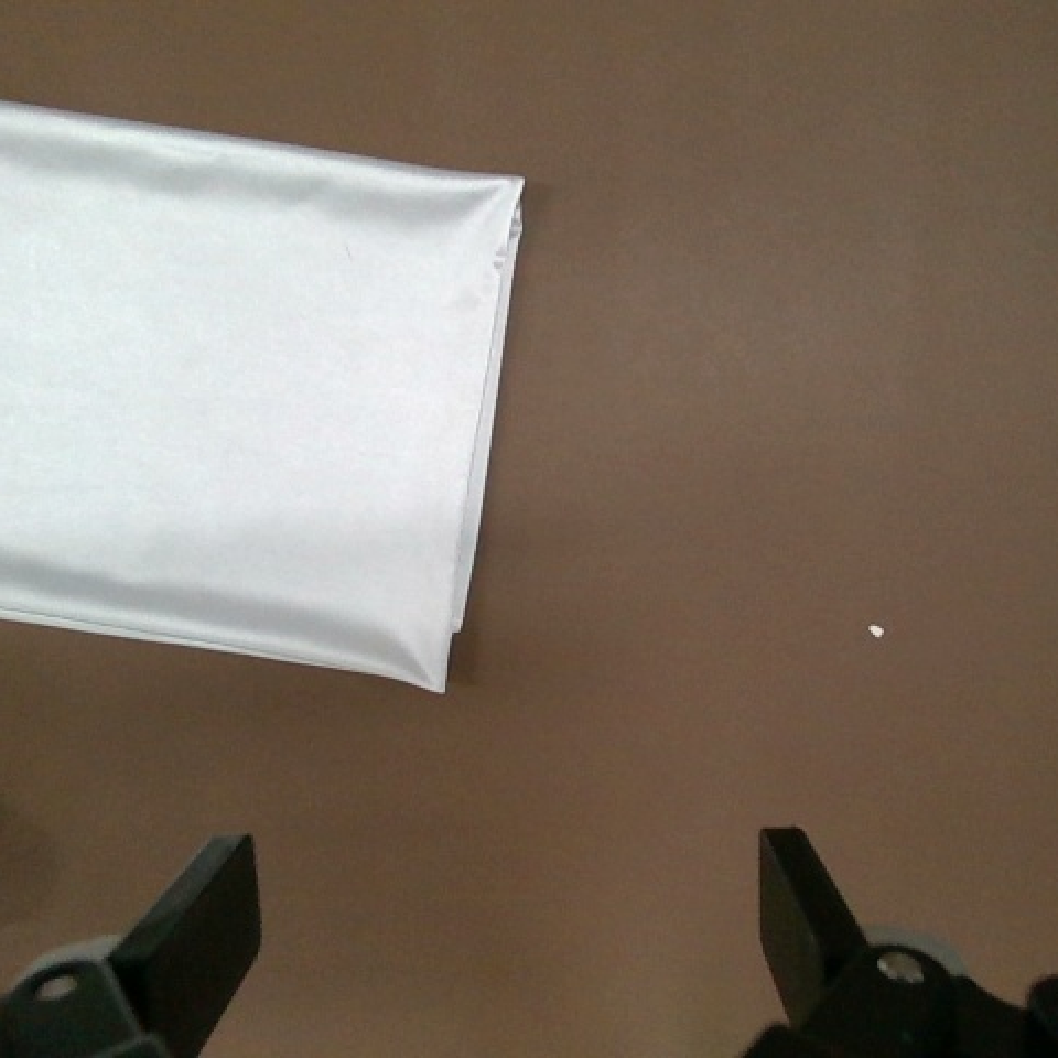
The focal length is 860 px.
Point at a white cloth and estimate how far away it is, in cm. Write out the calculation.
Position in the image: (177, 373)
Endpoints: (119, 633), (193, 132)
Apparent span = √((193 - 119)² + (633 - 132)²) = 506 px
Actual span ≈ 34.9 cm
Depth = focal length × actual span / apparent span = 860 × 34.9 / 506 = 59.3 cm
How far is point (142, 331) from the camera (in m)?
0.580
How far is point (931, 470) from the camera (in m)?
0.579
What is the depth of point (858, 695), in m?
0.598
